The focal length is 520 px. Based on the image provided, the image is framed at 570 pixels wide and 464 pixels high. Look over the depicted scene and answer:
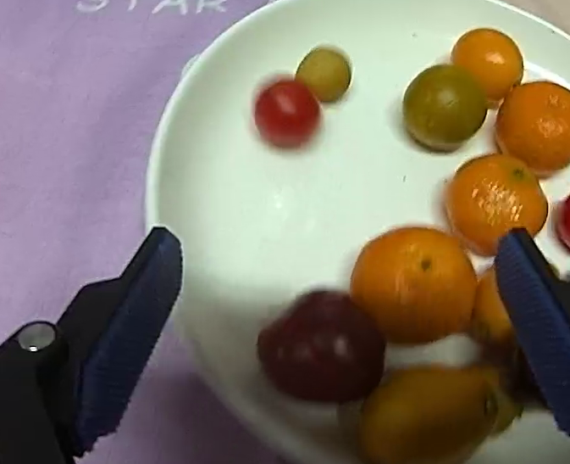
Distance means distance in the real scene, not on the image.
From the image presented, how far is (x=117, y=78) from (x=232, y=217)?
9.3cm

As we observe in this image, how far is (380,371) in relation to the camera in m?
0.154

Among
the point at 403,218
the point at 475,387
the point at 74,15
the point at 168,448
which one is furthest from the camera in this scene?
the point at 74,15

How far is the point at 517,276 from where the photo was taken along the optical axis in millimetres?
106

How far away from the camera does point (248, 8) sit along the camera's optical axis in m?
0.260

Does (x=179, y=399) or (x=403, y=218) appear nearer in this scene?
(x=179, y=399)

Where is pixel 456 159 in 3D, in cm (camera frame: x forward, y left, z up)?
(23.4, -8.1, 3.2)

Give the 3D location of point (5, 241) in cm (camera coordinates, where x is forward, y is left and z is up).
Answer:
(19.5, 11.5, -1.0)

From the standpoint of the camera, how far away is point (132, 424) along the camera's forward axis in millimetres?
174

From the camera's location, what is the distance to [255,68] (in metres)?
0.227

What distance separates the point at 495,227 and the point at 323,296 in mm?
77

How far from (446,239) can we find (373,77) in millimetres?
108

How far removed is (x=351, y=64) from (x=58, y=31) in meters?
0.155

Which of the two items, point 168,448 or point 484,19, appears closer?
point 168,448

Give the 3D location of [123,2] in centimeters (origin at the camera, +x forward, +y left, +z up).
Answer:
(25.5, 9.1, 12.0)

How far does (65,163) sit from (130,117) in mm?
37

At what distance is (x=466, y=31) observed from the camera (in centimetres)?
25.5

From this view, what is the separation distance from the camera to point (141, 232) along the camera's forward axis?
0.205 metres

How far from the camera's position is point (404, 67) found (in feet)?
0.824

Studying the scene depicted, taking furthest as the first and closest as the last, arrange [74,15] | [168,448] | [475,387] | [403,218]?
[74,15], [403,218], [168,448], [475,387]

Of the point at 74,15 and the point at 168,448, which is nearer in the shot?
the point at 168,448

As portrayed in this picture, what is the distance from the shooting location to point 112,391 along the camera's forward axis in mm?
85

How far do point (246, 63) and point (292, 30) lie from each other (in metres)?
0.032
